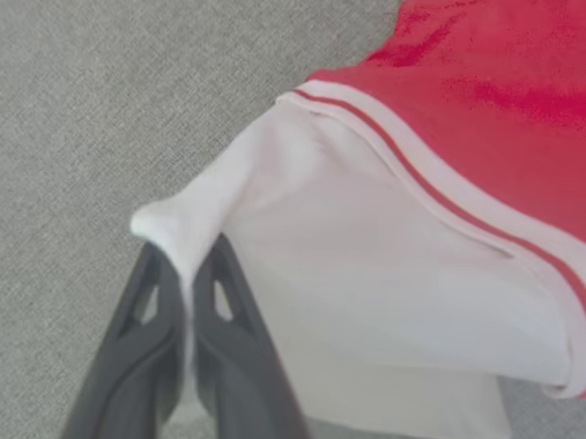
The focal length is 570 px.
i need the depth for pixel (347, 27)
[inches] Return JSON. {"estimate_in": 9.3}
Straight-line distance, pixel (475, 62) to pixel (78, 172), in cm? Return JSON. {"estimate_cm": 17.3}
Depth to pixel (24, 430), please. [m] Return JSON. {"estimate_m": 0.235}
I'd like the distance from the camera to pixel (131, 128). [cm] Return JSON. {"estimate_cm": 25.0}
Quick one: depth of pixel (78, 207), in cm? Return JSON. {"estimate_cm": 24.8}
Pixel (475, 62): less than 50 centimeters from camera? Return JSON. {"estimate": true}
